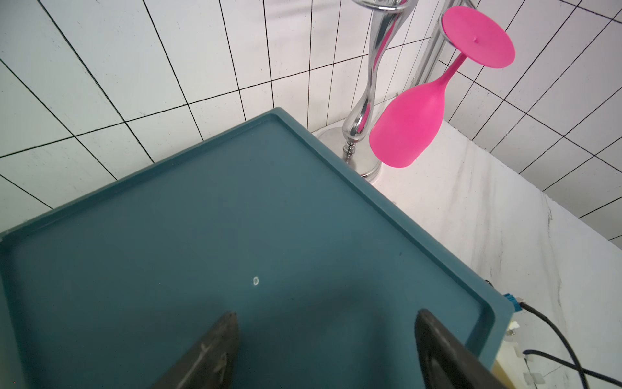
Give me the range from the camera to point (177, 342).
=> 97 millimetres
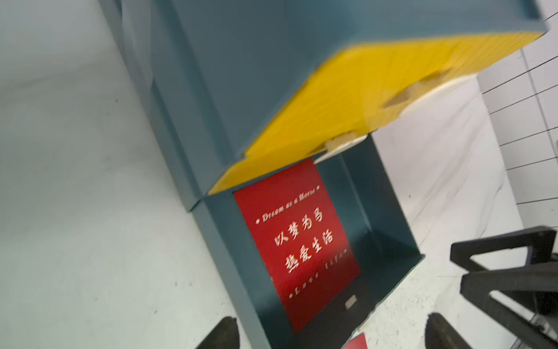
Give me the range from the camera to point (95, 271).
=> 210 millimetres
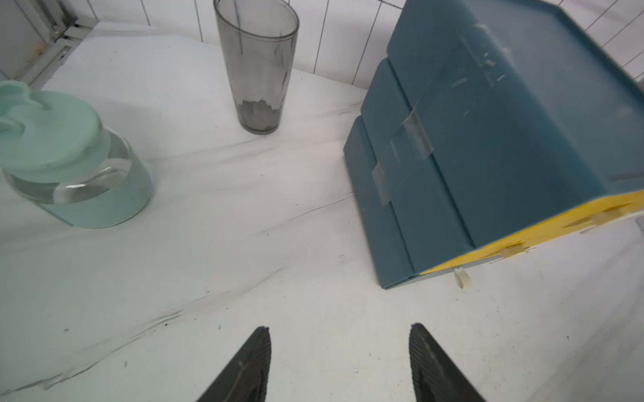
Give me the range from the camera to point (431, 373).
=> 68 millimetres
